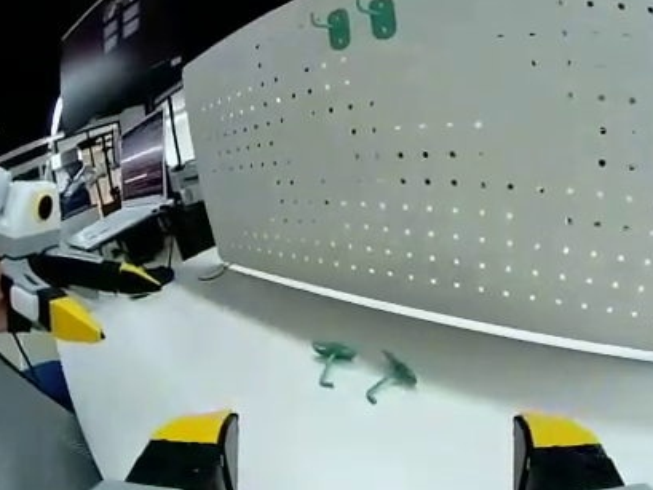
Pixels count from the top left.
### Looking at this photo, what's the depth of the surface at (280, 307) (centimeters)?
It's about 44.2cm away.

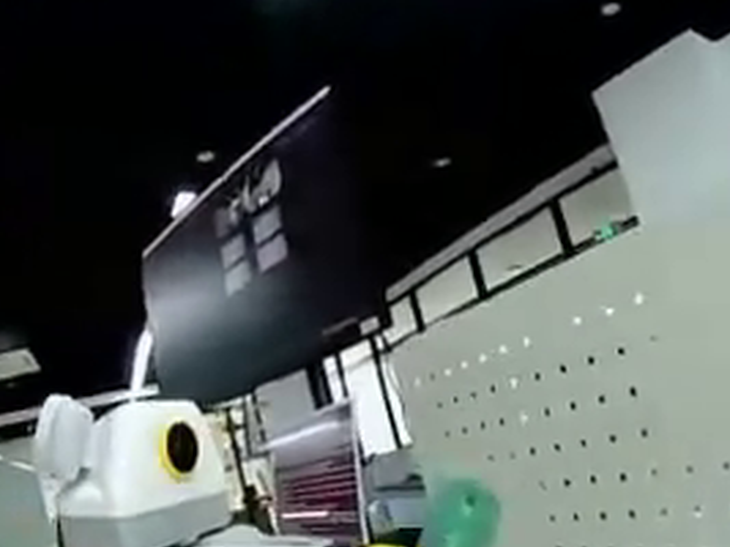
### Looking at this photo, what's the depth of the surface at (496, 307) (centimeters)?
It's about 41.6cm away.

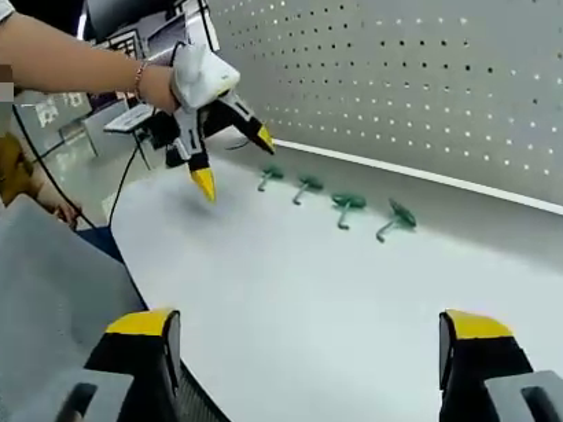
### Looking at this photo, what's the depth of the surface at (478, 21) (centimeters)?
It's about 18.7cm away.

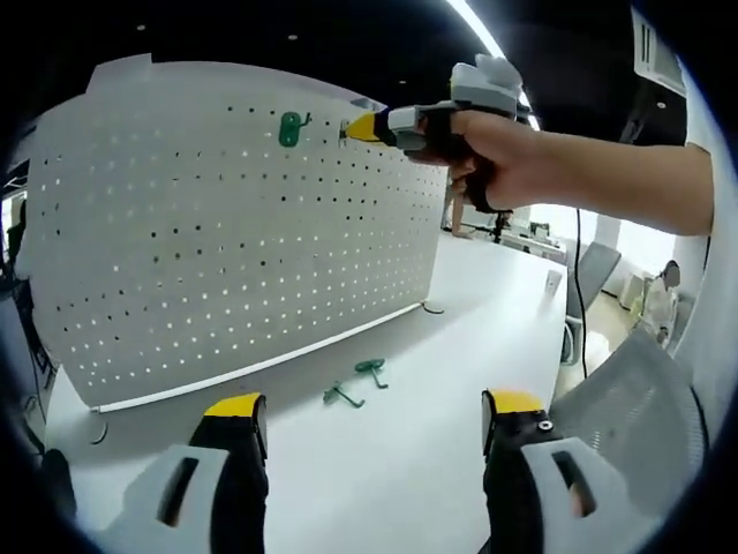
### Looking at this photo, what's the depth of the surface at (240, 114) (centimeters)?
It's about 18.6cm away.

